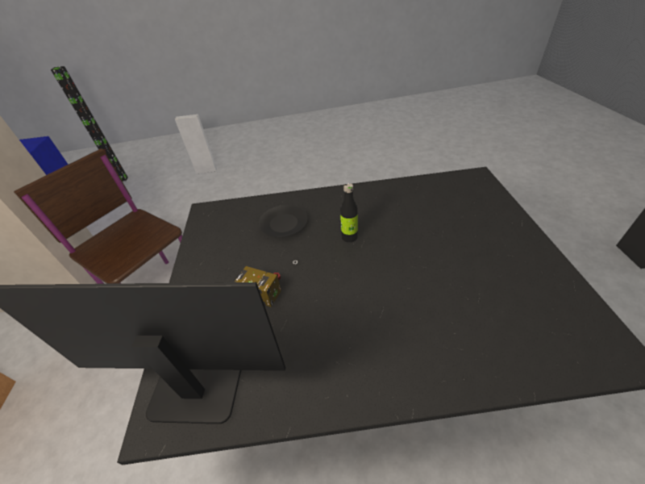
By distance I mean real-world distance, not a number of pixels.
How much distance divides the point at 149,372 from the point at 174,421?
176 mm

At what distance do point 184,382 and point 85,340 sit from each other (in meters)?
0.228

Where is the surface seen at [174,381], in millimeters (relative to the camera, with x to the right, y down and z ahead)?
(-347, 328, 775)

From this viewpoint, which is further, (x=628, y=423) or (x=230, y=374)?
(x=628, y=423)

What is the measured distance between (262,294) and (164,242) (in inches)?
38.57

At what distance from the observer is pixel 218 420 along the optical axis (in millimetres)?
804

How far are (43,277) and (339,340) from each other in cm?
190.8

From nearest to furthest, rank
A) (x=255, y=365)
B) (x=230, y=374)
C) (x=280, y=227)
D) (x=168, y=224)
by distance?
(x=255, y=365) < (x=230, y=374) < (x=280, y=227) < (x=168, y=224)

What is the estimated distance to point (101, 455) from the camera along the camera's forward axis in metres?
1.450

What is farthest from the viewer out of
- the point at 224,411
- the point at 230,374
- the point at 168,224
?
the point at 168,224

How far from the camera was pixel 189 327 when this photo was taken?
64.9 centimetres

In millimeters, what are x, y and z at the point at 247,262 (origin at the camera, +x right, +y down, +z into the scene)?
(-268, 74, 1188)

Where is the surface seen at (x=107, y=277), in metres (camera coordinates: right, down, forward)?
(-1.027, 0.168, 1.581)

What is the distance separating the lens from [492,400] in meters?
0.799

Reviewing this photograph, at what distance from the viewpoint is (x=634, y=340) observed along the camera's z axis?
2.883ft

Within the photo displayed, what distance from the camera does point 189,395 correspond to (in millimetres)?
831

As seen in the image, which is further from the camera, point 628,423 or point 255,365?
point 628,423

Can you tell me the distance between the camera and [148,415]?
0.826 metres

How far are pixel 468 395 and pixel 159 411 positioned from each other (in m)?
0.770

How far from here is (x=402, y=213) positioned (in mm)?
1317

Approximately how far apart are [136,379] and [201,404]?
43.55 inches

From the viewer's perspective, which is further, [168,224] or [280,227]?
[168,224]

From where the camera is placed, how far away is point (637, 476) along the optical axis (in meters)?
1.259
